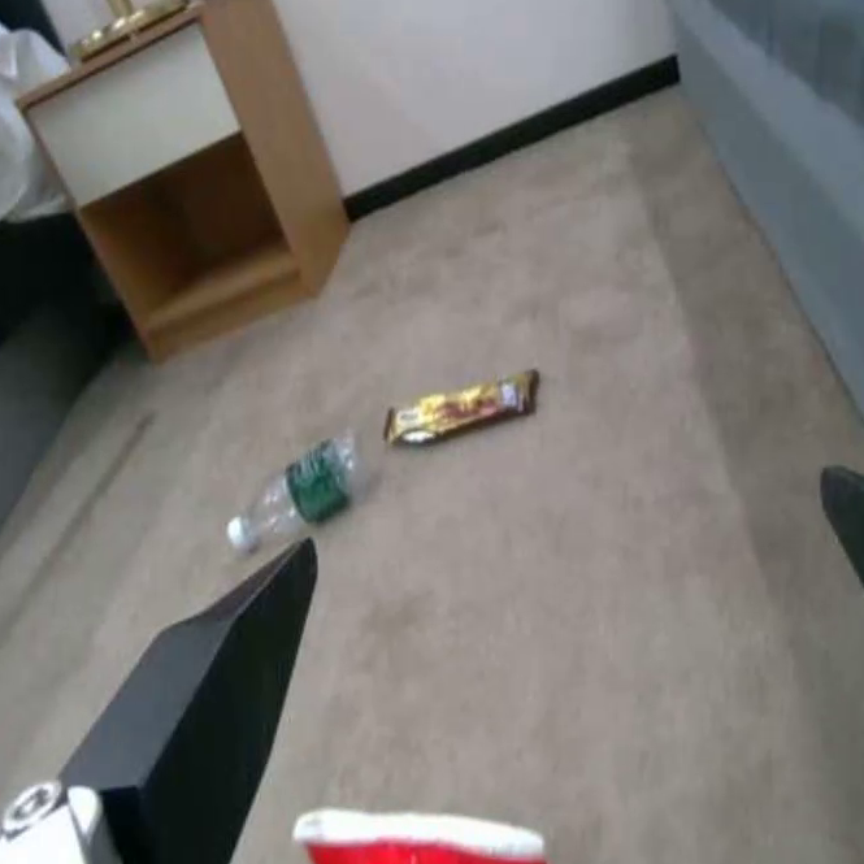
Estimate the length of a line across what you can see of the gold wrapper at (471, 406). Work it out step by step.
Real span ≈ 19.9 cm
Edge pixels: (385, 431), (535, 389)
Span in pixels = √((535 - 385)² + (431 - 389)²) = 156 px
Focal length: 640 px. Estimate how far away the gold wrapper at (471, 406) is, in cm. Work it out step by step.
Distance from the camera = focal length × real span / span in pixels = 640 × 19.9 / 156 = 81.6 cm
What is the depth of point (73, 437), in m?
1.22
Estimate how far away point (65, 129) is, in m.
1.14
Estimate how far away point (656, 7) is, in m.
1.35
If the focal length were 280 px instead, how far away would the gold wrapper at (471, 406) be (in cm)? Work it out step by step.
Distance from the camera = focal length × real span / span in pixels = 280 × 19.9 / 156 = 35.7 cm
